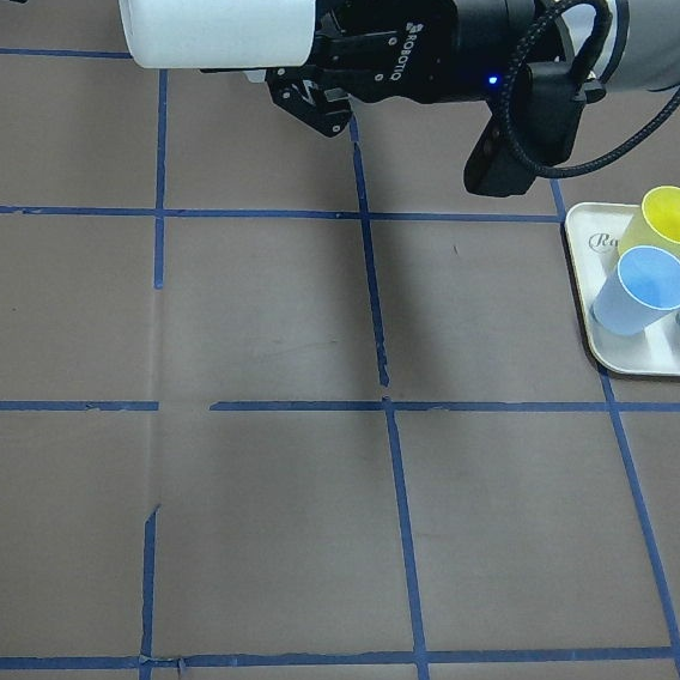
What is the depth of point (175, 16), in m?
0.387
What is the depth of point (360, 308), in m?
0.923
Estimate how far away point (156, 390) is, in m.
0.860
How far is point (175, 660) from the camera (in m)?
0.735
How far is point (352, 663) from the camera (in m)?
0.741
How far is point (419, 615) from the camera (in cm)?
76.4
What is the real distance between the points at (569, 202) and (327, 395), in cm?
39.9
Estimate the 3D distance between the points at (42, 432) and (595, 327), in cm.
60.3
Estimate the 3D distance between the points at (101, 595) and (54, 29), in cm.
71.8
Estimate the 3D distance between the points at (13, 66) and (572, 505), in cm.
82.9
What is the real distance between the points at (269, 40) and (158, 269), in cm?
55.5
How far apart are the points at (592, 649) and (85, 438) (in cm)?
50.9
